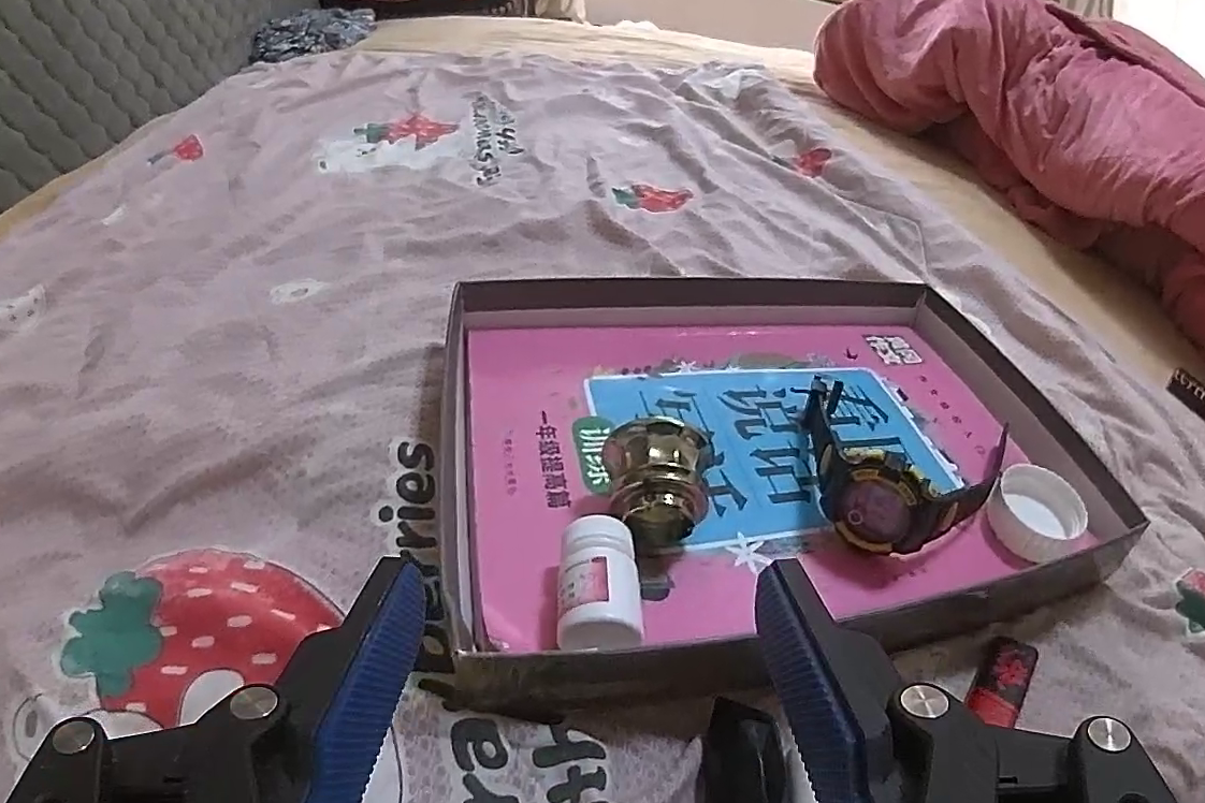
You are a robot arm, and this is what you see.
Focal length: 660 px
Question: Which thirds line would the white cap at (1037,511) have to cross the centre of the frame to reach: right or left?
Answer: left

Question: If the right half of the photo were blacked out, could you still see the part of the shallow box tray at (958,442)?
Answer: no

Question: If I poke the left side of the brass knob at (658,484), as seen in the image, does it move closer to the red lighter at (1000,677)?
Answer: yes

Question: Slicing the image top to bottom at a point between the brass knob at (658,484) and the red lighter at (1000,677), would the red lighter at (1000,677) be in the left or right half?
Answer: right

Question: Does the shallow box tray at (958,442) come after or before the image centre in a left-to-right scan?
Answer: after

Question: If this photo were flipped top-to-bottom, on which side of centre would the white cap at (1037,511) be: right or left?
Answer: right

